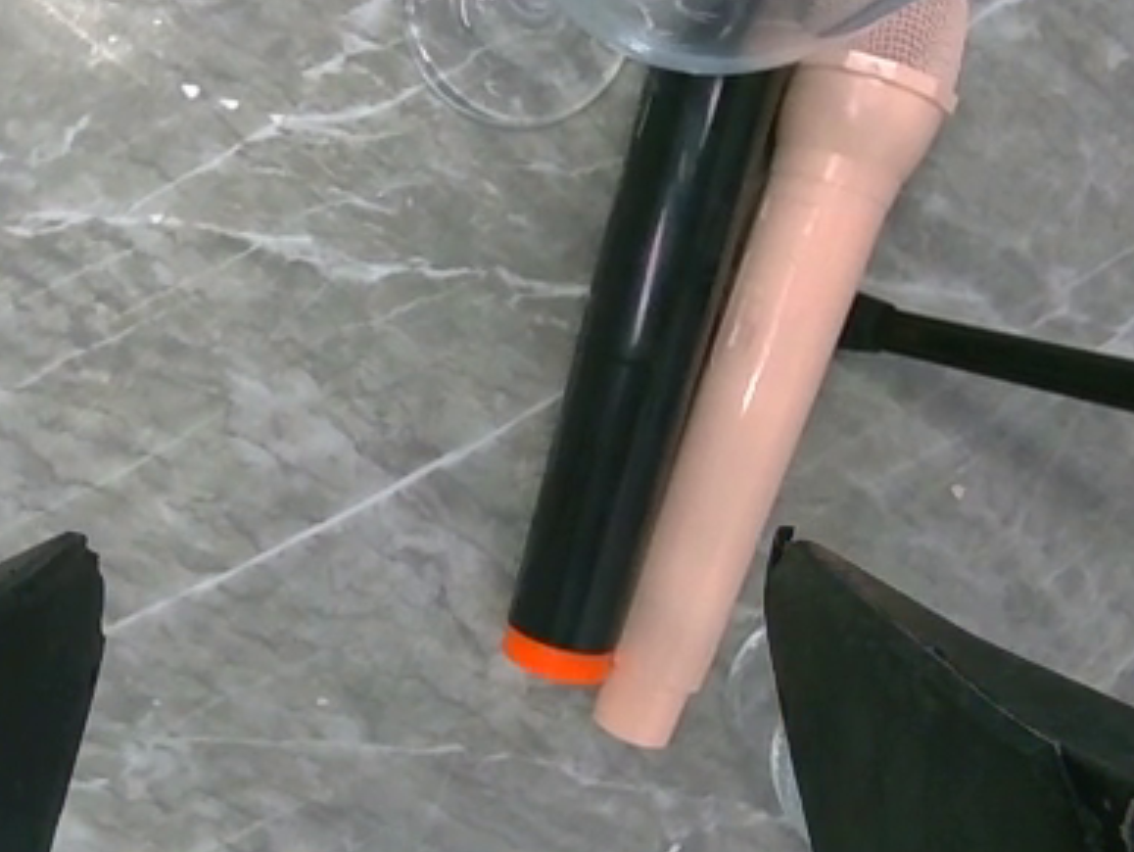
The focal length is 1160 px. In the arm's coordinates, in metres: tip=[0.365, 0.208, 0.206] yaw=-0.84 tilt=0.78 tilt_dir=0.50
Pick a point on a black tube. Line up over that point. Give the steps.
Black tube: at (668, 277)
Where the gripper would land: (316, 409)
Error right in the image ≈ 0.094 m
Error up in the image ≈ 0.037 m
Image right, in the arm's axes = (cos(yaw), sin(yaw)) = (cos(-0.84), sin(-0.84)) = (0.667, -0.745)
Image up, in the arm's axes = (-sin(yaw), cos(yaw)) = (0.745, 0.667)
Move = error right · image right + error up · image up = 0.094 · (0.667, -0.745) + 0.037 · (0.745, 0.667) = (0.090, -0.045) m
Goal = tip + move = (0.365, 0.208) + (0.090, -0.045) = (0.455, 0.163) m
Distance to move = √(0.090² + (-0.045)²) = 0.101 m
Lined up before moving (within 0.02 m)? 0.101 ≥ 0.02, so no
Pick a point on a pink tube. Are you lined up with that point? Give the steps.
Pink tube: at (774, 368)
Where the gripper would land: (316, 409)
Error right in the image ≈ 0.126 m
Error up in the image ≈ 0.012 m
Image right, in the arm's axes = (cos(yaw), sin(yaw)) = (cos(-0.84), sin(-0.84)) = (0.667, -0.745)
Image up, in the arm's axes = (-sin(yaw), cos(yaw)) = (0.745, 0.667)
Move = error right · image right + error up · image up = 0.126 · (0.667, -0.745) + 0.012 · (0.745, 0.667) = (0.093, -0.086) m
Goal = tip + move = (0.365, 0.208) + (0.093, -0.086) = (0.458, 0.122) m
Distance to move = √(0.093² + (-0.086)²) = 0.127 m
Lined up (within 0.02 m)? 0.127 ≥ 0.02, so no
